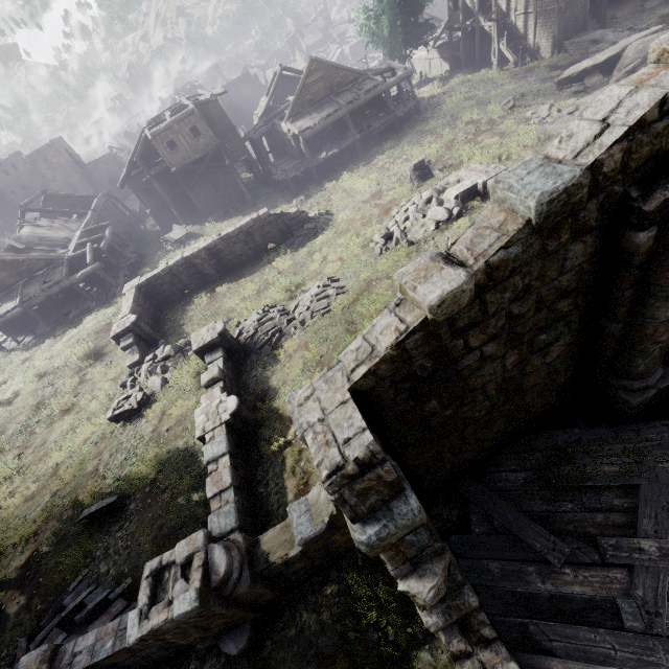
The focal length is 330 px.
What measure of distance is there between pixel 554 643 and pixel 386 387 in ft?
15.6

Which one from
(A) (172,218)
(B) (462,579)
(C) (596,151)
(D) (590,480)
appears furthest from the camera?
(A) (172,218)

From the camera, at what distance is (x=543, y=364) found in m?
5.62

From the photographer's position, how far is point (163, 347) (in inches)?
699

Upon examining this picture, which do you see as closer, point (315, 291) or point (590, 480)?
point (590, 480)

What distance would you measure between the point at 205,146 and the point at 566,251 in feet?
111

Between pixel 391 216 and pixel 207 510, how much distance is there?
1603 centimetres

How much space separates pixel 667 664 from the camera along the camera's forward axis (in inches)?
173

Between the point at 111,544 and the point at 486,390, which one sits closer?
the point at 486,390

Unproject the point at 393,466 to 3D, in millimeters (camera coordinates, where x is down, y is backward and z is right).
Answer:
(1631, -4125, 728)

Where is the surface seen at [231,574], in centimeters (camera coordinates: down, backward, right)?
(451, -629, -194)

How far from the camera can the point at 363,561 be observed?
290 inches

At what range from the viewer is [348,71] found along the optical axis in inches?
1147

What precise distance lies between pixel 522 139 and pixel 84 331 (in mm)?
29795

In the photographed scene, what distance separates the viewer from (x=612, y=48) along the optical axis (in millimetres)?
21969

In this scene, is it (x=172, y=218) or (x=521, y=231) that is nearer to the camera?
(x=521, y=231)

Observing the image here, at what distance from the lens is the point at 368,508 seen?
12.5 feet

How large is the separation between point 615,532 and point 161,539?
11.4 metres

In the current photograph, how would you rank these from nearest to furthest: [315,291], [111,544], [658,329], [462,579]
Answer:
[462,579] < [658,329] < [111,544] < [315,291]

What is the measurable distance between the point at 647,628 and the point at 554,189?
6.11 metres

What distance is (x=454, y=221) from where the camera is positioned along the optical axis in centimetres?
1435

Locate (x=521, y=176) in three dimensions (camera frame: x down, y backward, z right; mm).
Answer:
(-1786, -3771, 2104)

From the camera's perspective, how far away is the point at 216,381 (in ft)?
41.6
